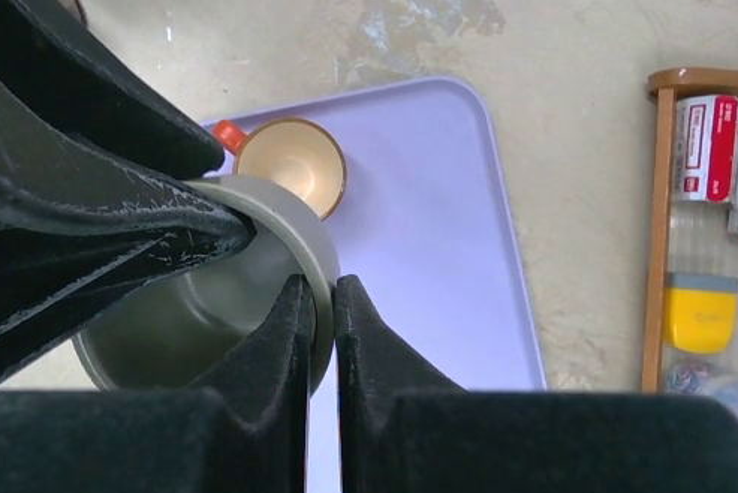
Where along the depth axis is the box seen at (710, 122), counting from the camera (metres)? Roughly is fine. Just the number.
0.37
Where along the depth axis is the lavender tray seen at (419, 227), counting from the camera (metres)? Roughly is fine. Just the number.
0.40
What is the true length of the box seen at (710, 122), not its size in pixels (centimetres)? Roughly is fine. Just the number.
7
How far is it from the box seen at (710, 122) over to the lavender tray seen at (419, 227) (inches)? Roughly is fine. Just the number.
8
